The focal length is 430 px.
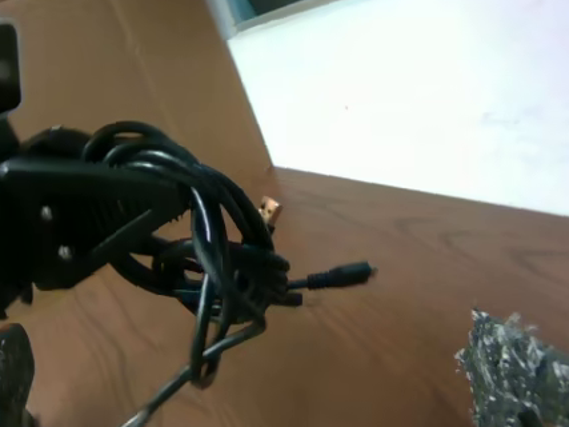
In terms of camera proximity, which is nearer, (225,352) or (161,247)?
(161,247)

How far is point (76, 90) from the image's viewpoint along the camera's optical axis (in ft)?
2.796

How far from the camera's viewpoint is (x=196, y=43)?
3.300 ft

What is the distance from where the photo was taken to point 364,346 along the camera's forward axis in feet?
1.797

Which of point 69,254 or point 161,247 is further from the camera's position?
point 161,247

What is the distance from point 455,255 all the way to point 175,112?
687mm

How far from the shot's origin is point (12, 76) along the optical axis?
0.188 meters

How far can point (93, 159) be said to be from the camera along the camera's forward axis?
19.6 cm

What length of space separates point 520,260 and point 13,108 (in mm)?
601

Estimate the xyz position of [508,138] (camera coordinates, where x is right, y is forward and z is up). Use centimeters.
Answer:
(31.7, 64.9, 10.7)

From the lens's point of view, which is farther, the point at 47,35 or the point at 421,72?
the point at 47,35

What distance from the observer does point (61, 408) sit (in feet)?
2.026

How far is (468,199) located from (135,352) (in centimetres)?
60.7

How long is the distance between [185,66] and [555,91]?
0.737 m

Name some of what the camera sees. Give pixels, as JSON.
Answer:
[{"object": "small gold connector", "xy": [271, 214]}]

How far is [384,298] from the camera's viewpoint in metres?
0.612

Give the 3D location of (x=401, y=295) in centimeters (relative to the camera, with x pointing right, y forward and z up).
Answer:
(15.7, 60.7, -11.2)

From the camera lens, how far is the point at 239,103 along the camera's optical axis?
3.646ft
